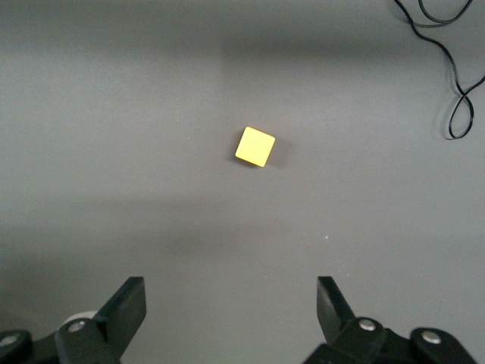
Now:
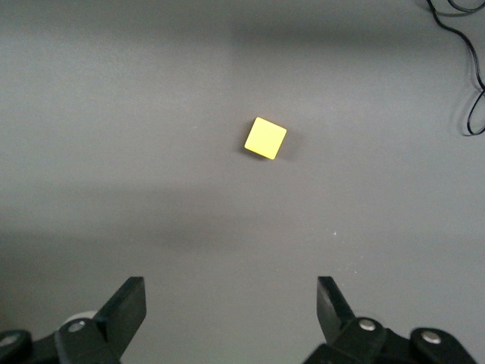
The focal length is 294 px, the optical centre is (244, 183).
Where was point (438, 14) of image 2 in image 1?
[416, 25]
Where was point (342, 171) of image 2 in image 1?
[331, 176]
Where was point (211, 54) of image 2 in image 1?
[202, 68]
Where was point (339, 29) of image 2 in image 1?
[323, 41]
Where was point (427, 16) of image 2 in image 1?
[405, 27]
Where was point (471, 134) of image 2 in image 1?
[453, 138]
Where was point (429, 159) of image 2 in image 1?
[414, 163]
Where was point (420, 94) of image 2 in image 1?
[403, 101]
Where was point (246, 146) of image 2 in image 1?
[237, 155]
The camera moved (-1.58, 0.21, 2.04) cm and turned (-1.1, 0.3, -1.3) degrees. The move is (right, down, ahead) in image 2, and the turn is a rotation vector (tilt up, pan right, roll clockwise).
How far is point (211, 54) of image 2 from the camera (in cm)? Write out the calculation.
Match in image 1: (202, 68)
Lens distortion: small
Without the rotation = (202, 68) rotated by (1.1, -0.3, 1.3) degrees = (203, 60)
Parallax in x = 203 - 211 = -8 px, too small to triangulate
Depth ~ 47.1 cm
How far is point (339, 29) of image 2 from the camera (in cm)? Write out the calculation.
Match in image 1: (323, 41)
Lens distortion: small
Without the rotation = (323, 41) rotated by (1.1, -0.3, 1.3) degrees = (325, 36)
Parallax in x = 325 - 339 = -14 px
Pixels from centre = 325 - 244 = 81 px
Depth = (focal length * move right - pixels from centre * move ahead) / parallax = (294 * (-1.58) - 81 * 2.04) / (-14) = (-464.52 - 165.24) / (-14) = -629.76 / (-14) = 45.0 cm
